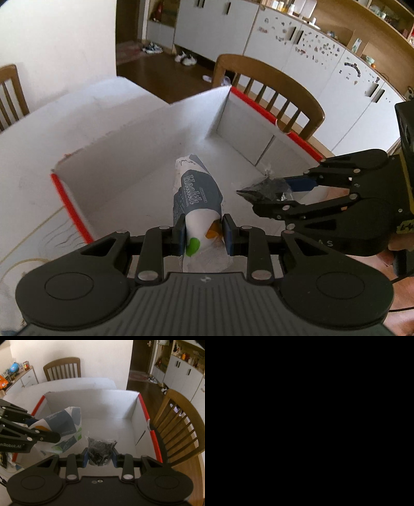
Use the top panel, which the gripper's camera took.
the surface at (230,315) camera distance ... 4 cm
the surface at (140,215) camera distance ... 24 cm
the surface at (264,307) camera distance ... 4 cm
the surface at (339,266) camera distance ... 5 cm
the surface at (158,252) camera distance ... 8 cm
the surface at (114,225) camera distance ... 23 cm
